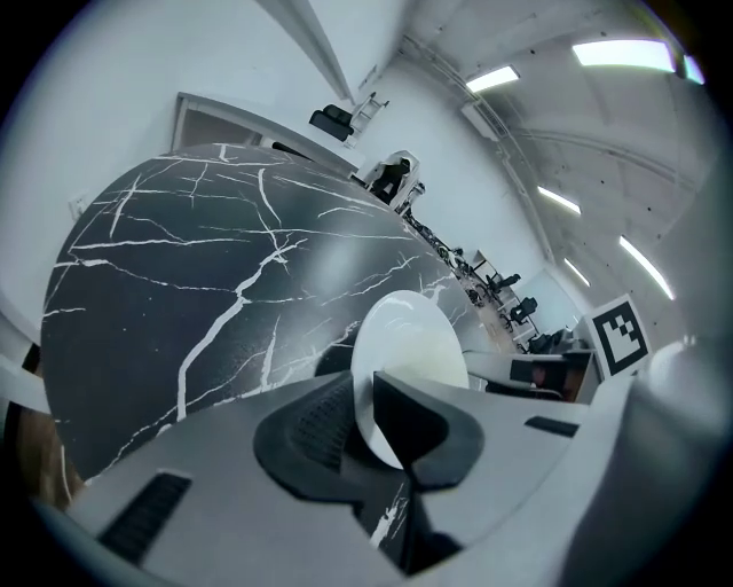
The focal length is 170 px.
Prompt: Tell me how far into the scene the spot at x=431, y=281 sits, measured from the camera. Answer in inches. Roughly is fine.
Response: 15 in

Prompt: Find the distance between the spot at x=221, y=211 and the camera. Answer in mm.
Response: 151 mm

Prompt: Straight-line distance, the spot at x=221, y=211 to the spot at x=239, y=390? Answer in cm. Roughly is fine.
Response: 18 cm

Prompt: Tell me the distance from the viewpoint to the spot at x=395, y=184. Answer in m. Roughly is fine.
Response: 2.27 m

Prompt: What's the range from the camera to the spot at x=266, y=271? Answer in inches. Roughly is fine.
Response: 6 in

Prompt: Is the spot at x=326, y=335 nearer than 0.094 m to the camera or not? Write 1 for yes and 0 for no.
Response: 0

